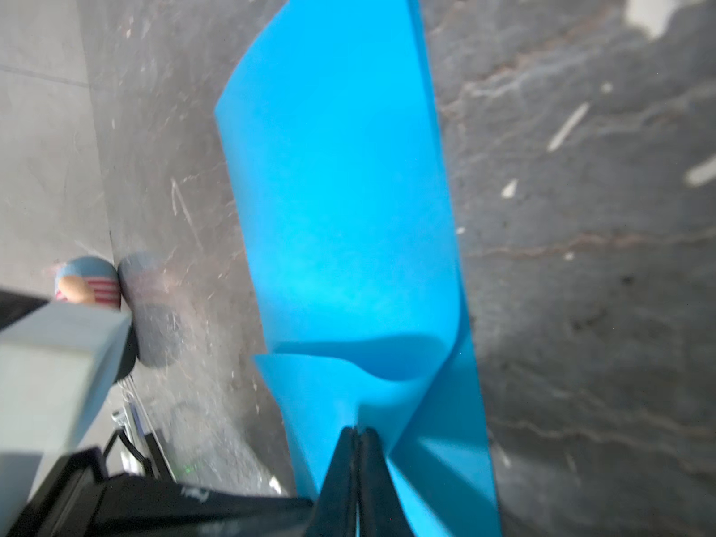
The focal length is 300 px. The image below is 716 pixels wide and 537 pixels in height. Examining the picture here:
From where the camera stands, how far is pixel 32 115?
0.436 m

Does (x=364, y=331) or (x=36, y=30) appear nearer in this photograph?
(x=364, y=331)

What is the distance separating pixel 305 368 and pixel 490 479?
0.239 feet

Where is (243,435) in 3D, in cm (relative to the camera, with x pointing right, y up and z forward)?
(-7.0, -9.5, 18.3)

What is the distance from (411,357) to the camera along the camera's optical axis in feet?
0.273

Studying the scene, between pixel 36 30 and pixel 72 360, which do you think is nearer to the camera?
pixel 72 360

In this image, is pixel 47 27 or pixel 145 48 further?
pixel 47 27

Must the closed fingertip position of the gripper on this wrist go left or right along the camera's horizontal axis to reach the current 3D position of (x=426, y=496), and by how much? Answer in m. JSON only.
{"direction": "right", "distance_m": 0.021}

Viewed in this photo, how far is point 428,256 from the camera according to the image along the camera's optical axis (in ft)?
0.251

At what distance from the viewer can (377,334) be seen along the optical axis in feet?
0.300

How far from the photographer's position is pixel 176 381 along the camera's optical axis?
0.286m

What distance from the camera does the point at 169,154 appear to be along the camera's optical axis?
206 millimetres

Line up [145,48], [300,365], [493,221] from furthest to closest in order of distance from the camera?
[145,48]
[300,365]
[493,221]

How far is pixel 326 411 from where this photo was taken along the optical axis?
0.377 feet

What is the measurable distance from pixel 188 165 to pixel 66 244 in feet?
1.591

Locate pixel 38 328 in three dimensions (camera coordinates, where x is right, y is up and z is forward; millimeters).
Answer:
(-82, -14, 77)

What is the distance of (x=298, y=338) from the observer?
0.403 feet

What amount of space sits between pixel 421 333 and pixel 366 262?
0.025m

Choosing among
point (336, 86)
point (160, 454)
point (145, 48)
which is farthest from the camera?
point (160, 454)

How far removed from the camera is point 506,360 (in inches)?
2.61

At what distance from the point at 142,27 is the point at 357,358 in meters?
0.264

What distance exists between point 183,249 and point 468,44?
215 mm

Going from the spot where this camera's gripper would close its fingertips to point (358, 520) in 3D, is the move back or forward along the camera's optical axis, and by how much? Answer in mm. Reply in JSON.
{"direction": "back", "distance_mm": 26}

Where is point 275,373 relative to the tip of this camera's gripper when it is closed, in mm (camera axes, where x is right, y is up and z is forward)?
(-37, 5, 45)

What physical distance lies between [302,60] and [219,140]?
0.237 feet

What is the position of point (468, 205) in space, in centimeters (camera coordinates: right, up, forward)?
(2.5, 1.3, 6.7)

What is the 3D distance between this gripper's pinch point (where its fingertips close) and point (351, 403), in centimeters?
1.2
